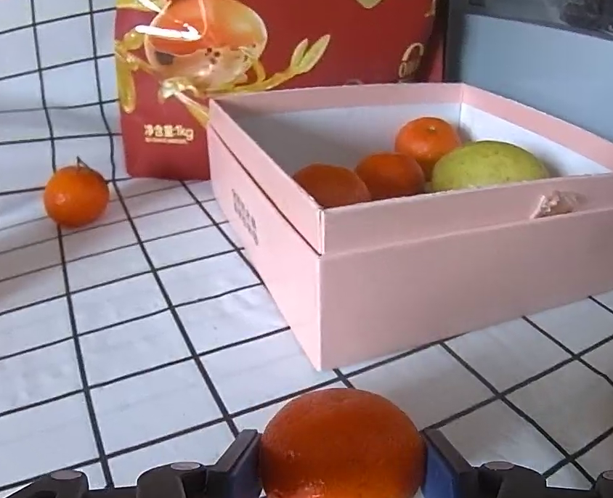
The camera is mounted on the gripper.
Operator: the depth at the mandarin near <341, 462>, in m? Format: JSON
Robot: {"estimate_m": 0.118}
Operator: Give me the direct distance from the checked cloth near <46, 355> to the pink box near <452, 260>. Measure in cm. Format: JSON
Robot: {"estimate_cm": 18.0}
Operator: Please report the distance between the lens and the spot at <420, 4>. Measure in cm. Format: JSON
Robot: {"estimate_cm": 37.0}
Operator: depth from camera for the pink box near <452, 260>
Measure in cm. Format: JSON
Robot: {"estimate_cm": 20.8}
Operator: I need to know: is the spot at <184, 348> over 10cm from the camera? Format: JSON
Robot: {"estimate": true}
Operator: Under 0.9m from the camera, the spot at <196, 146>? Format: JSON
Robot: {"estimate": true}
